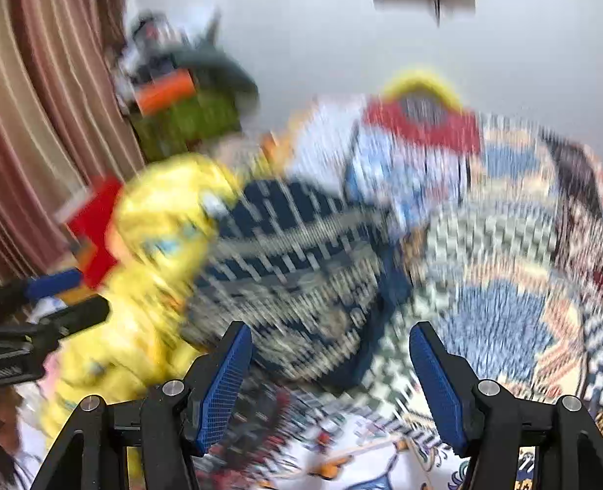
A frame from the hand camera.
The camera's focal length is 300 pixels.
Please compare the point at (326,328) and the point at (482,82) and say which is nearer to the camera.
Answer: point at (326,328)
Which of the point at (500,90) and the point at (293,70) is at the front, depth-wise?
Answer: point at (500,90)
Is the point at (269,25) nearer to the camera than the point at (423,424), or the other way round?
Answer: point at (423,424)
For this image, determine the depth of the point at (352,167). Answer in centimeters. Digits only.
Answer: 49.5
Using depth, how far is the point at (293,70) from the point at (423,424)? Answer in centimeters. Digits only.
Answer: 148.3
